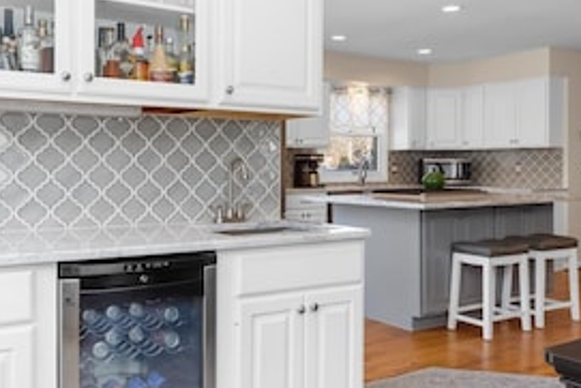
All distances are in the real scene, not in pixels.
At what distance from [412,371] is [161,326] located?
2137 millimetres

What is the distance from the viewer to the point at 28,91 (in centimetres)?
210

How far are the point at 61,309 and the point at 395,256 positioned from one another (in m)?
3.49

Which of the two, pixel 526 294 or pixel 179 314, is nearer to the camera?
pixel 179 314

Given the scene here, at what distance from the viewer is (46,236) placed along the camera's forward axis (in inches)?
88.7

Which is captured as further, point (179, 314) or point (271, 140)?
point (271, 140)

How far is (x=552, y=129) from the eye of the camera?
296 inches

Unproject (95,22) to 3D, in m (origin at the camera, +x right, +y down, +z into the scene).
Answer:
(-0.70, -0.61, 2.25)

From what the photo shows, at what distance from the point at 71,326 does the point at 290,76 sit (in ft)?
4.52

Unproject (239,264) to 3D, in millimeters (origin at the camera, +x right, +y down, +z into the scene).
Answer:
(-192, 249, 2314)

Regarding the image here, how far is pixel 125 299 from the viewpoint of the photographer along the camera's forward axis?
2061 mm

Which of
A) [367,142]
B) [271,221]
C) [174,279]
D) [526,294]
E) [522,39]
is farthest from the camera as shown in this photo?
[367,142]

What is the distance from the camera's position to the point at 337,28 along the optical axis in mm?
6403

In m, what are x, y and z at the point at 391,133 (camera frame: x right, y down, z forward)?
(1.31, -0.81, 8.82)

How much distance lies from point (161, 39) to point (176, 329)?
1098 mm

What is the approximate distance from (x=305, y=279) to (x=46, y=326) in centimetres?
99

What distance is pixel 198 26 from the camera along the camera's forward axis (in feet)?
8.17

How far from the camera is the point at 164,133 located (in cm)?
277

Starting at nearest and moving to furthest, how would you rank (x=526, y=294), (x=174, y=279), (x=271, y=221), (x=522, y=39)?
(x=174, y=279) → (x=271, y=221) → (x=526, y=294) → (x=522, y=39)

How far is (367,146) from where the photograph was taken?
859 cm

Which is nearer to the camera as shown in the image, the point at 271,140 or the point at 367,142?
the point at 271,140

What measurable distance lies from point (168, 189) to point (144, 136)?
0.84ft

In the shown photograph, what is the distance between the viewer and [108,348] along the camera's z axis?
6.82 ft
